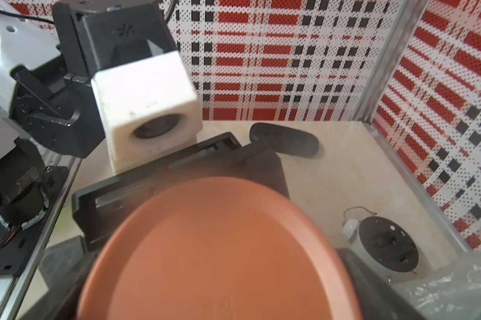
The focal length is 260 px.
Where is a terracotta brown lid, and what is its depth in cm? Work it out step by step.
Pixel: (218, 279)
Edges: (92, 270), (345, 270)
Size in pixels = 345 - 92 = 253 px
Real size ~ 8.0 cm
Depth = focal length * real size / size in pixels = 260 * 8.0 / 253 = 8.2 cm
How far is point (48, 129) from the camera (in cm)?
21.4
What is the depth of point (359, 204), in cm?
52.6
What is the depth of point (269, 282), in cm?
8.0
